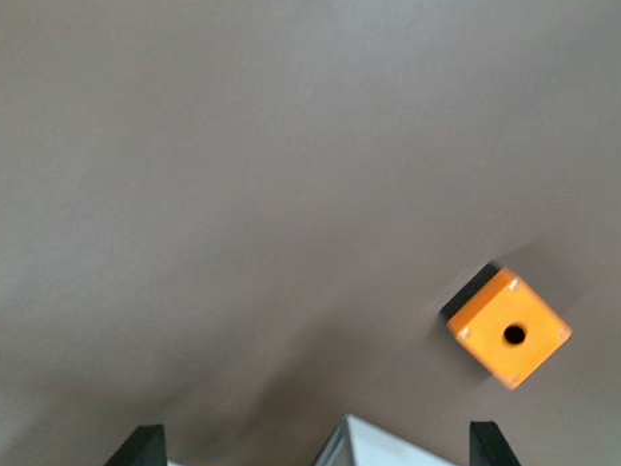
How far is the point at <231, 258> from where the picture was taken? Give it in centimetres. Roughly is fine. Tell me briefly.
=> Looking through the camera, the point at <231, 258> is about 49cm away.
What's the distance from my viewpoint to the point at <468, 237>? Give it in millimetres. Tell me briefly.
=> In this image, the depth of the point at <468, 237> is roughly 483mm.
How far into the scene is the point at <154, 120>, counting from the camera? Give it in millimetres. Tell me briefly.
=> The estimated depth of the point at <154, 120> from the camera is 465mm.
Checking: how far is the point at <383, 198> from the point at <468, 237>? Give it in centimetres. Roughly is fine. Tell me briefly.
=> As the crow flies, the point at <383, 198> to the point at <468, 237> is 9cm.
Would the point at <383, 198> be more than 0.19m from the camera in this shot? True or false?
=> True
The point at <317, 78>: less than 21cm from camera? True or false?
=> False
